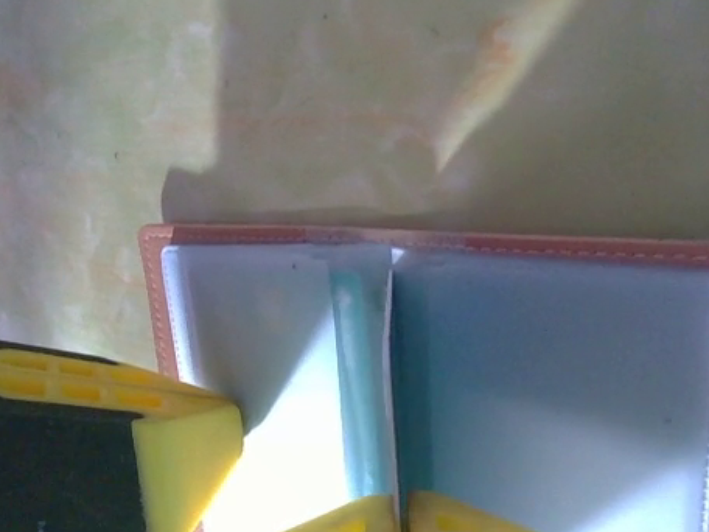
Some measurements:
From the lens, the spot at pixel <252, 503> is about 16.9 cm away.
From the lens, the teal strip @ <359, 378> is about 13.6 cm away.
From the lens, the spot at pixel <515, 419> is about 11.8 cm away.
